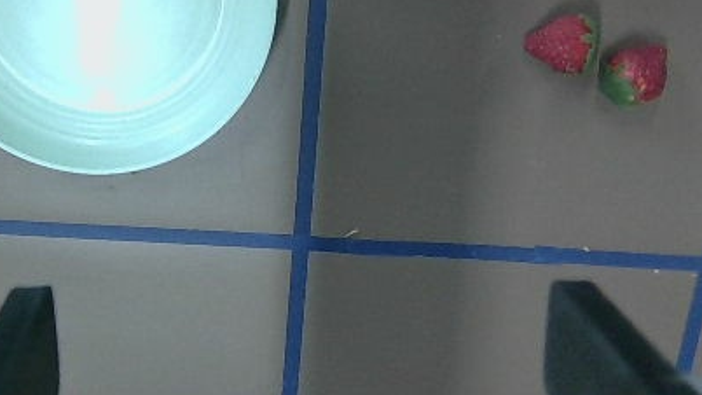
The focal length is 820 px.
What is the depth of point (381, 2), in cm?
44.0
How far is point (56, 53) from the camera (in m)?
0.450
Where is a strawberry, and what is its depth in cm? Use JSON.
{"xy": [566, 42], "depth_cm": 41.5}
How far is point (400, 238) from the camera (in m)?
0.481
